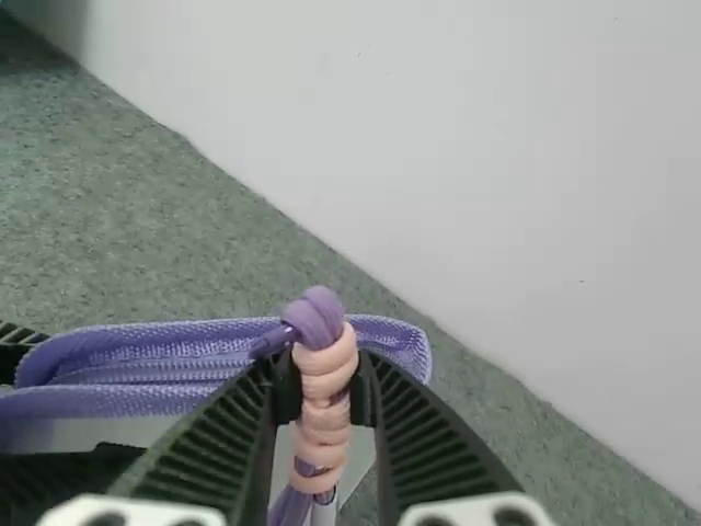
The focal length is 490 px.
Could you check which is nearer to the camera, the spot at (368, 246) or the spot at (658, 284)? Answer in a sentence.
In this photo, of the spot at (368, 246) and the spot at (658, 284), the one closer to the camera is the spot at (658, 284).

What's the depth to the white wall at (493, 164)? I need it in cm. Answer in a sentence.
The camera sees the white wall at (493, 164) at a depth of 40.7 centimeters.

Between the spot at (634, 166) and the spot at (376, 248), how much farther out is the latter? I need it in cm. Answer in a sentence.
The camera's distance to the spot at (376, 248) is greater than its distance to the spot at (634, 166) by 12.9 centimeters.

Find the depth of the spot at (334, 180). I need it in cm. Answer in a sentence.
The spot at (334, 180) appears at a camera distance of 47.4 centimeters.

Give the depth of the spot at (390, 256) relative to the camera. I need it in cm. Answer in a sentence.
The camera's distance to the spot at (390, 256) comes out to 49.5 centimeters.

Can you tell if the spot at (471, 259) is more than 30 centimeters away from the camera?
yes

